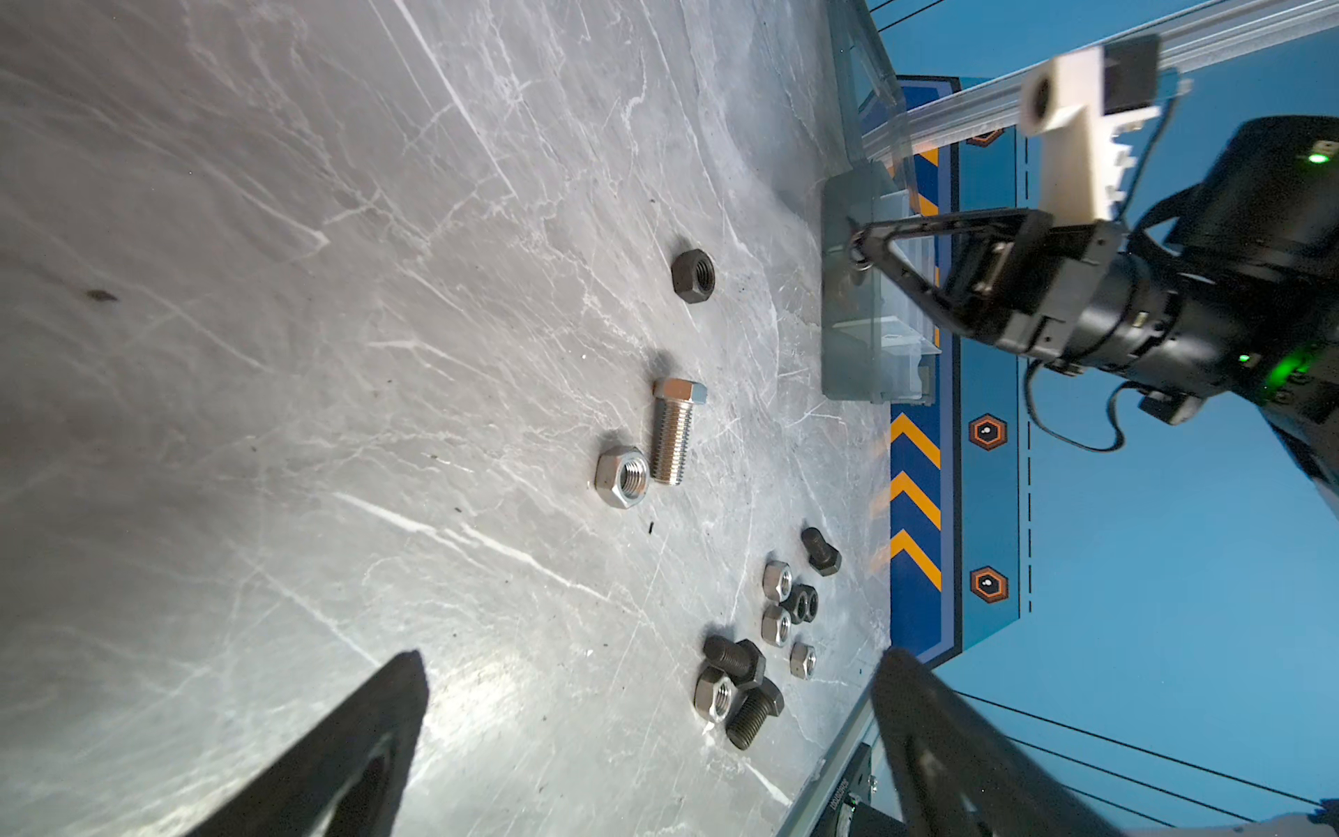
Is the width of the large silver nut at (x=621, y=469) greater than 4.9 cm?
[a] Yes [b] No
b

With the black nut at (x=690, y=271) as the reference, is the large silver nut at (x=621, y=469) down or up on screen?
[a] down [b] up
a

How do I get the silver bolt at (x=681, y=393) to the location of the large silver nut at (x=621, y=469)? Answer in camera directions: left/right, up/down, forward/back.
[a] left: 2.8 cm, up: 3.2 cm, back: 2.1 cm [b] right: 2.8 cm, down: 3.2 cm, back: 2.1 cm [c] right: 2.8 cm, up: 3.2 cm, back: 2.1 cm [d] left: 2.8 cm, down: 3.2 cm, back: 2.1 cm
d

